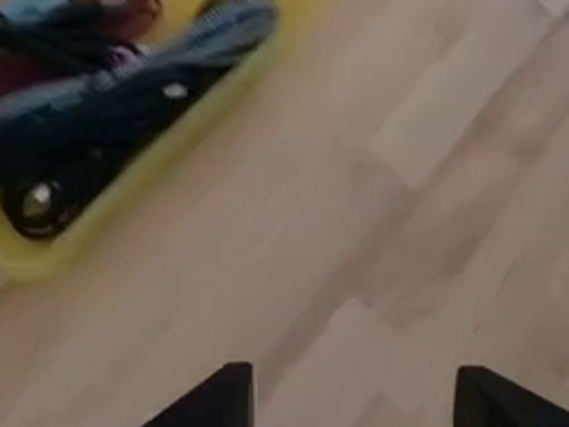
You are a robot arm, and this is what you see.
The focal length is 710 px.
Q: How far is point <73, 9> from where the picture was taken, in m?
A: 0.399 m.
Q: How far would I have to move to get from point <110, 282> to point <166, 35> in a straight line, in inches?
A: 6.0 in.
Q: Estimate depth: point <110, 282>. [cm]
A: 36.8 cm.
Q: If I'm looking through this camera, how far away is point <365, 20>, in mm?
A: 469 mm.
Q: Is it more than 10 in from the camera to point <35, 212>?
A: Yes.
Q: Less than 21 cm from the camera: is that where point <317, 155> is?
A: No.
